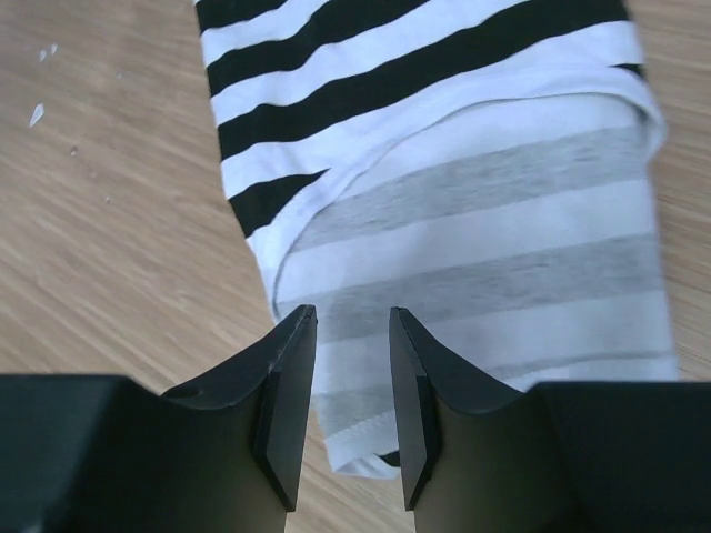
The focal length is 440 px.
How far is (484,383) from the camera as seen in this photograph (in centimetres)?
8.3

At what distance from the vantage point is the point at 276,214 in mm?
183

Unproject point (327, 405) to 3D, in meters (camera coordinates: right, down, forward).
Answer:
(-0.012, 0.055, 0.172)

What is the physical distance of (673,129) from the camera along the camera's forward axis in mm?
162

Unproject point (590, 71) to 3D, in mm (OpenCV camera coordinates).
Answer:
(83, -70, 154)

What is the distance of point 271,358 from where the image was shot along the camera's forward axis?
9.7 cm

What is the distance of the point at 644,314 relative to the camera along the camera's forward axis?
145 mm

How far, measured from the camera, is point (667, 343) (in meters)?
0.143

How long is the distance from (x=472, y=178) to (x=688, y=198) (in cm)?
7.9

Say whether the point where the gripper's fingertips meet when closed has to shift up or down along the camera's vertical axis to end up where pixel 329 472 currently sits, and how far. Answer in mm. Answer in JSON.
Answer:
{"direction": "down", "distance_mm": 74}

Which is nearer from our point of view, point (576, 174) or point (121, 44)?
point (576, 174)

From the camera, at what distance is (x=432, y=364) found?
3.70 inches

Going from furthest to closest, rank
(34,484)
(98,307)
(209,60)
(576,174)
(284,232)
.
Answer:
1. (98,307)
2. (209,60)
3. (284,232)
4. (576,174)
5. (34,484)

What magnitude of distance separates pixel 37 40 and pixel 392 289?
0.304m

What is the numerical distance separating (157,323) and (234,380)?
0.170 meters

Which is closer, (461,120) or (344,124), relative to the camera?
(461,120)

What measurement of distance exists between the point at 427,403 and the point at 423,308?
92mm

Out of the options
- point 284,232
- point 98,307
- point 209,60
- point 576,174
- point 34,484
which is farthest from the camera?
point 98,307

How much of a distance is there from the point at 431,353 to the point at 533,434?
0.064m

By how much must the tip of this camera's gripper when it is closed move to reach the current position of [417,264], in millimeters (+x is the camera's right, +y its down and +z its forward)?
(26, -18, 16)

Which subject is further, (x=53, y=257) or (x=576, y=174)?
(x=53, y=257)

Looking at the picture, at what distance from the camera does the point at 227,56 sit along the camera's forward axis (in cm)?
21.4

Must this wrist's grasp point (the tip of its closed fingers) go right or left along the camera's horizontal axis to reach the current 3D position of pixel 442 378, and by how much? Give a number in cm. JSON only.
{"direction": "right", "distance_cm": 2.0}

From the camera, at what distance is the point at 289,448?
9.9 cm

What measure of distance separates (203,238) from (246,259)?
29mm

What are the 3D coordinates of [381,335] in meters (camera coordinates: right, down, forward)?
(0.009, 0.027, 0.168)

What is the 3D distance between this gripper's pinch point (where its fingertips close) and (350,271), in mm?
27
